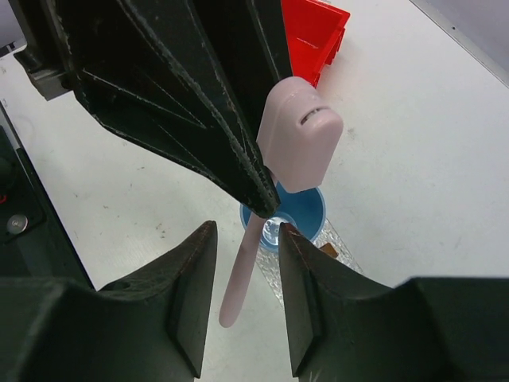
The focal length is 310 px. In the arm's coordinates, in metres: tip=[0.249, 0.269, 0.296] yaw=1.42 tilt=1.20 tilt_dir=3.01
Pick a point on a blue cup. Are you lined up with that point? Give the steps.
Blue cup: pixel (301, 208)
Spot straight below the gripper: (246, 229)
Offset right in the image ≈ 0.054 m
Offset up in the image ≈ 0.074 m
Image right, in the arm's axes = (cos(yaw), sin(yaw)) = (cos(1.42), sin(1.42)) = (0.150, 0.989)
Image up, in the arm's axes = (-sin(yaw), cos(yaw)) = (-0.989, 0.150)
Move = offset right × image right + offset up × image up = 0.054 × (0.150, 0.989) + 0.074 × (-0.989, 0.150) = (-0.065, 0.065) m
Goal = tip + move = (0.249, 0.269) + (-0.065, 0.065) = (0.184, 0.334) m
Distance to move = √((-0.065)² + 0.065²) = 0.092 m
Lined up (within 0.02 m)? 0.092 ≥ 0.02, so no
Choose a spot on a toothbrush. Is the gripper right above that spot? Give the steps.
Toothbrush: pixel (299, 133)
Spot straight below the gripper: (246, 229)
Offset right in the image ≈ 0.018 m
Offset up in the image ≈ 0.012 m
Image right, in the arm's axes = (cos(yaw), sin(yaw)) = (cos(1.42), sin(1.42)) = (0.150, 0.989)
Image up, in the arm's axes = (-sin(yaw), cos(yaw)) = (-0.989, 0.150)
Move = offset right × image right + offset up × image up = 0.018 × (0.150, 0.989) + 0.012 × (-0.989, 0.150) = (-0.009, 0.020) m
Goal = tip + move = (0.249, 0.269) + (-0.009, 0.020) = (0.240, 0.289) m
Distance to move = √((-0.009)² + 0.020²) = 0.022 m
Lined up (within 0.02 m)? 0.022 ≥ 0.02, so no
